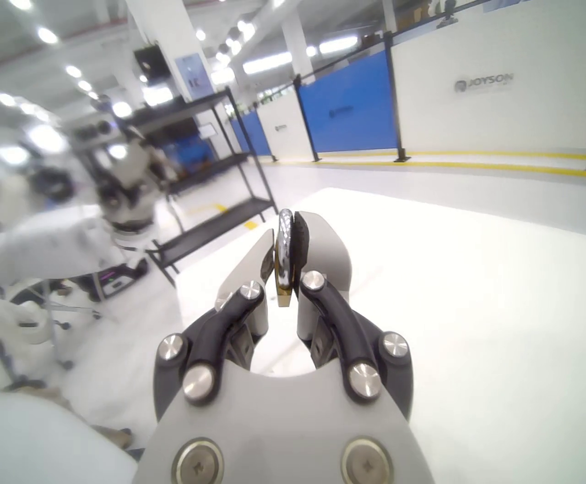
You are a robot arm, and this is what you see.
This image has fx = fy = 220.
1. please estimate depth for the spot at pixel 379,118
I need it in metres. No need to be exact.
Estimated at 2.37m.
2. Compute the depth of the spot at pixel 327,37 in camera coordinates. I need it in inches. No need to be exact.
176in.
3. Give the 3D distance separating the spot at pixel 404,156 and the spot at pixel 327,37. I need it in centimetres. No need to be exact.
The distance is about 399cm.
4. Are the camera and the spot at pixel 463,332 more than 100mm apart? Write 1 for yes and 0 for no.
1
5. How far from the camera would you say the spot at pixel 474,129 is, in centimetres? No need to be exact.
Maybe 170cm.
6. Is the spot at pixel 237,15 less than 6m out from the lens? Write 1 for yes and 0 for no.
1
